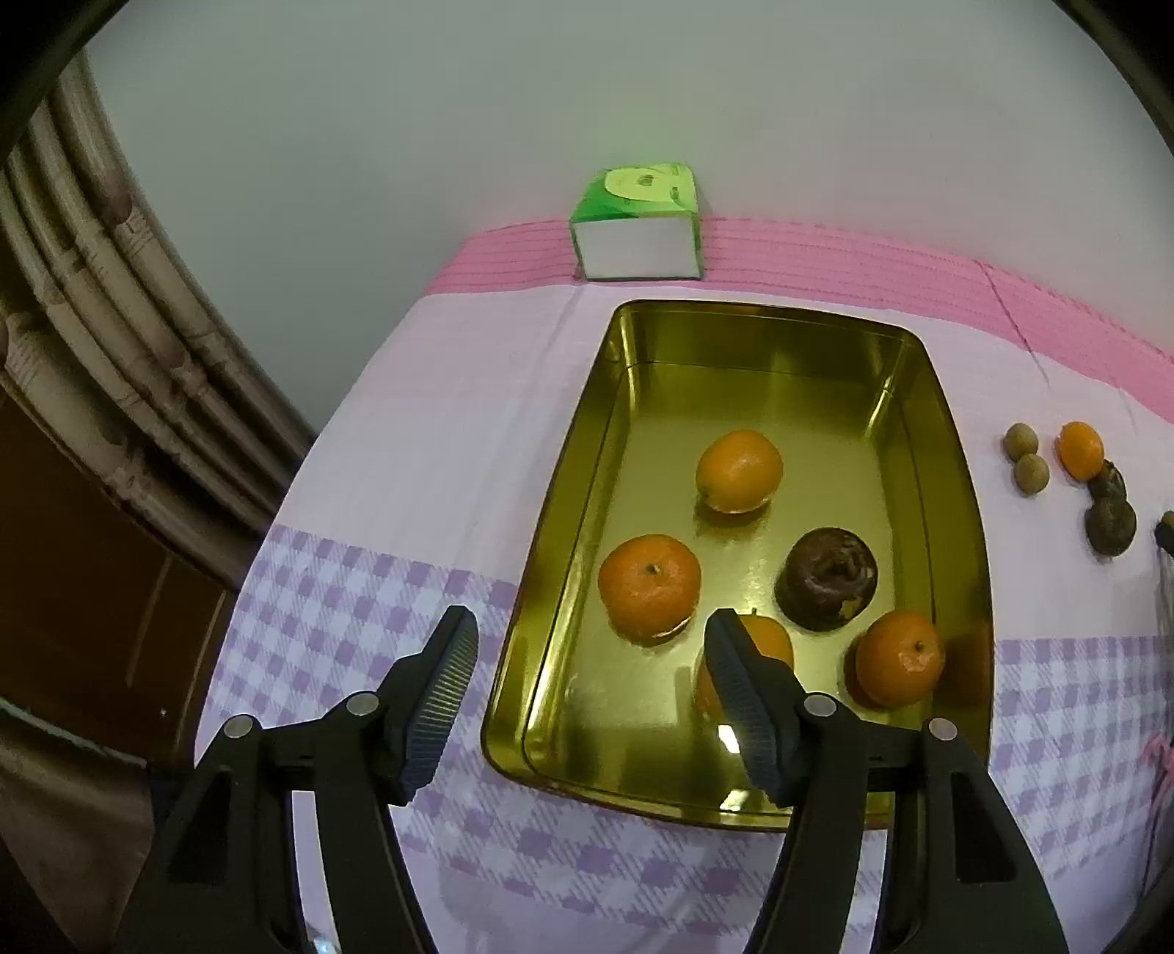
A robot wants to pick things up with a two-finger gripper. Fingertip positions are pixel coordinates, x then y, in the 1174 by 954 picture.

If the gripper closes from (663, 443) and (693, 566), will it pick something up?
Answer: No

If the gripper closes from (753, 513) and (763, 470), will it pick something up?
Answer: No

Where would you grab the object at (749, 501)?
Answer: [[712, 434], [744, 553]]

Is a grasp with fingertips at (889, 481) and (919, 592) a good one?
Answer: No

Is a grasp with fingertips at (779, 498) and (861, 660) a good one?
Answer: No

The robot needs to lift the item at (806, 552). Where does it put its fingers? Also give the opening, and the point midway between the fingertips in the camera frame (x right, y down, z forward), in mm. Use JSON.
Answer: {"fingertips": [[768, 617], [870, 545]], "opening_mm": 62, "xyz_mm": [101, 37, 174]}

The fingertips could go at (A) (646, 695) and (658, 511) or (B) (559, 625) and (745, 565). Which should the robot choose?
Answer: A

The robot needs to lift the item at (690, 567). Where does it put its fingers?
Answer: [[630, 695], [667, 510]]

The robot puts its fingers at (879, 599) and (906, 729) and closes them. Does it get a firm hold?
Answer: Yes

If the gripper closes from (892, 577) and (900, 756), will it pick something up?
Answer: Yes

